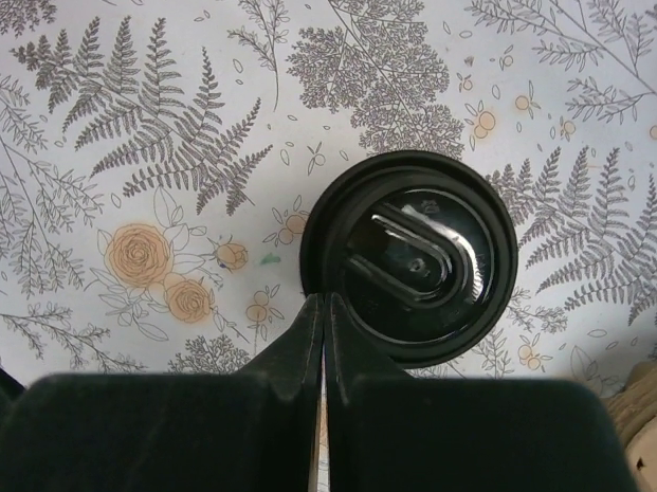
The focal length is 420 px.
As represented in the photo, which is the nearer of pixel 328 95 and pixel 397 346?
pixel 397 346

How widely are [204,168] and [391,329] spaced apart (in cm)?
15.6

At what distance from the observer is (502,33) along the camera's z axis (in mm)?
249

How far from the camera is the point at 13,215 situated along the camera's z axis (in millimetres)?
250

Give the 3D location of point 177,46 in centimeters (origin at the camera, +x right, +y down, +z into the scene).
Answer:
(-8.9, -11.7, 24.3)

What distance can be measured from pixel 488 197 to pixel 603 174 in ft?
0.496

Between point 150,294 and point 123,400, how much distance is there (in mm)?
244

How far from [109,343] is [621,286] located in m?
0.331

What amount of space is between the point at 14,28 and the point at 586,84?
1.121 feet

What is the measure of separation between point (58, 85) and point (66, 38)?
2.7 cm

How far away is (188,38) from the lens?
243 millimetres

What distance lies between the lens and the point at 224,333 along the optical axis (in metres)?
0.262

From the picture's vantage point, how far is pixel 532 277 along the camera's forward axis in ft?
0.868

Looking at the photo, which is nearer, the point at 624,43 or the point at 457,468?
the point at 457,468

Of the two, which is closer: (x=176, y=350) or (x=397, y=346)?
(x=397, y=346)

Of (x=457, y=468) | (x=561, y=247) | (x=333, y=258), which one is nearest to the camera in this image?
(x=457, y=468)

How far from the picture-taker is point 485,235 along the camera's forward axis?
6.28 inches

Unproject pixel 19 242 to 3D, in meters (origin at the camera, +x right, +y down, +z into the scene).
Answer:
(-0.189, -0.002, 0.251)

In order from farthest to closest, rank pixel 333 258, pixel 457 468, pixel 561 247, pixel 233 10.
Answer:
pixel 561 247 → pixel 233 10 → pixel 333 258 → pixel 457 468

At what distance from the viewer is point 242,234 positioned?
25.6 centimetres

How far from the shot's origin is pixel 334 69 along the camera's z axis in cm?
24.8

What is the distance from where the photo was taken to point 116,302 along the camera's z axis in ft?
0.844

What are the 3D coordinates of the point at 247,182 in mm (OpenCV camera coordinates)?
(-49, -38, 252)
